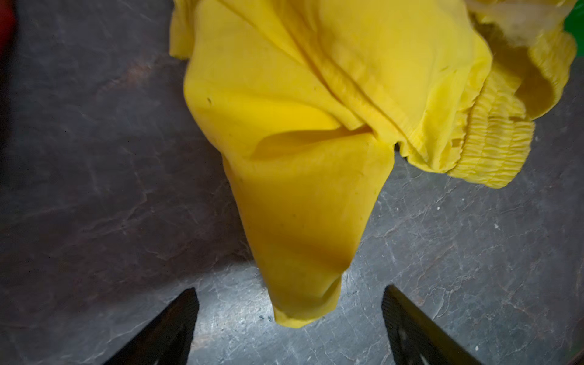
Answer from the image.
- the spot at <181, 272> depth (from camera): 0.13 m
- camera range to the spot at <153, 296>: 0.13 m
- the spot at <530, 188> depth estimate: 0.26 m
